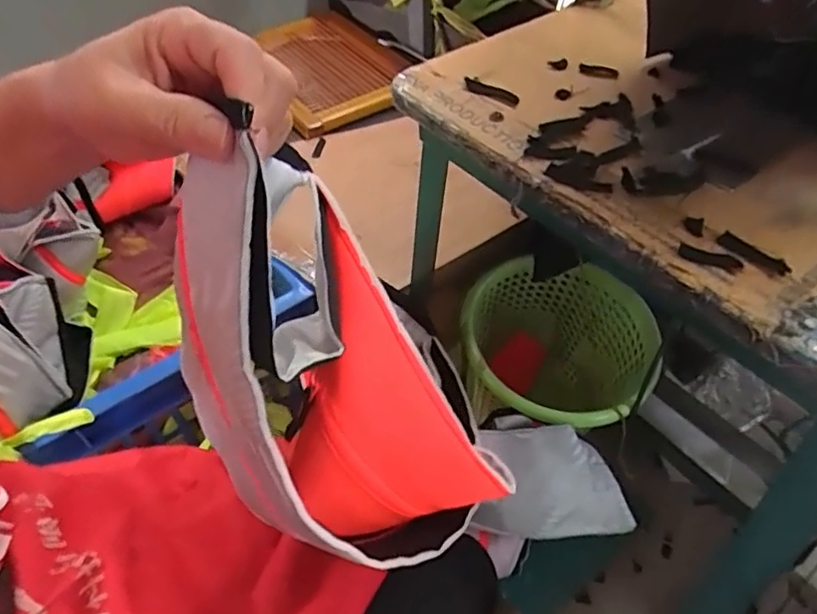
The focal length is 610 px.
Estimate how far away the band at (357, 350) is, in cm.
33.8
